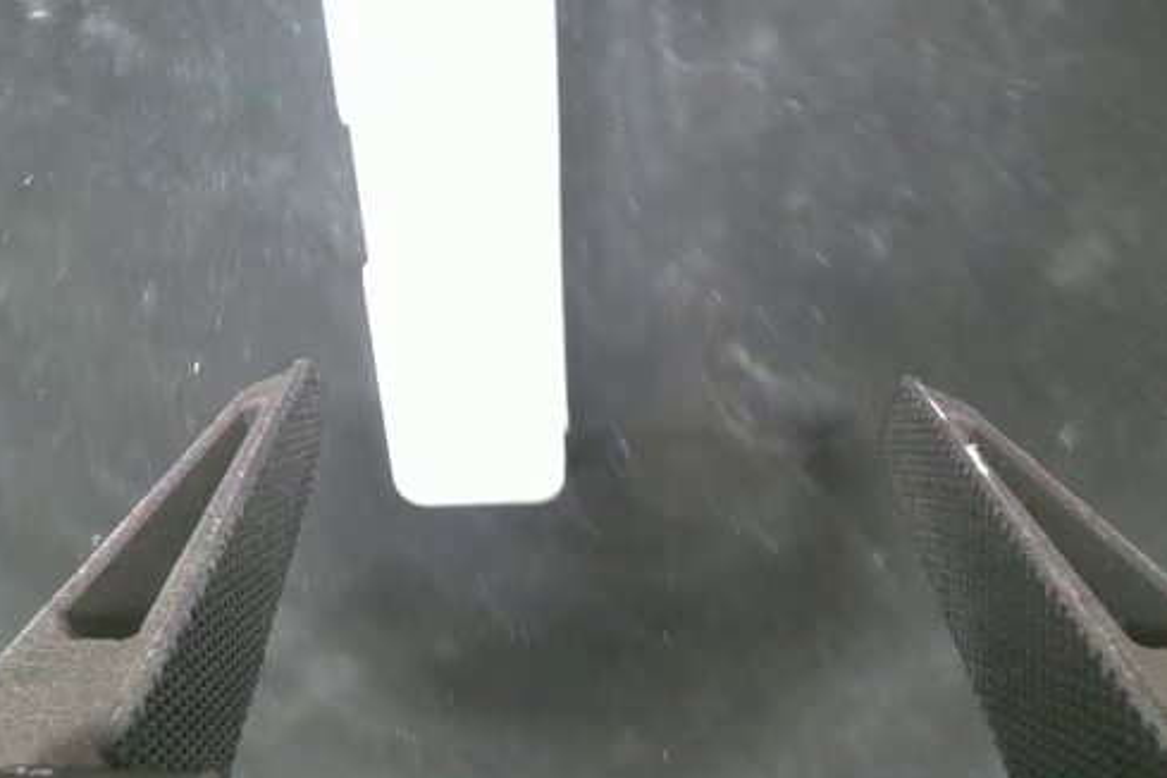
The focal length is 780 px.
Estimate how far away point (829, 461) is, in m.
0.173
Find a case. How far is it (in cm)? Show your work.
Position in the image: (449, 242)
Edge pixels: (366, 254), (562, 248)
Span in the image = √((562 - 366)² + (254 - 248)²) = 196 px
True span ≈ 3.7 cm
Distance from the camera = focal length · true span / span in the image = 780 · 3.7 / 196 = 14.7 cm
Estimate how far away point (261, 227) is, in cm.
15.1
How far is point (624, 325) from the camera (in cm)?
15.9
